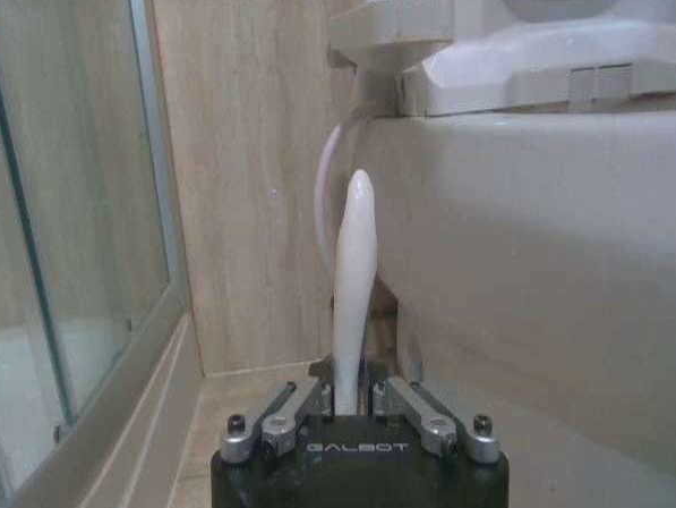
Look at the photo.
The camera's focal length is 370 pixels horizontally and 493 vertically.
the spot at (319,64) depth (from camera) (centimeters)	68.8
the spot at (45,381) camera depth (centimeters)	39.6
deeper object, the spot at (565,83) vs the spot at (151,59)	spot at (151,59)
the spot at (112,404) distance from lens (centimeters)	48.9
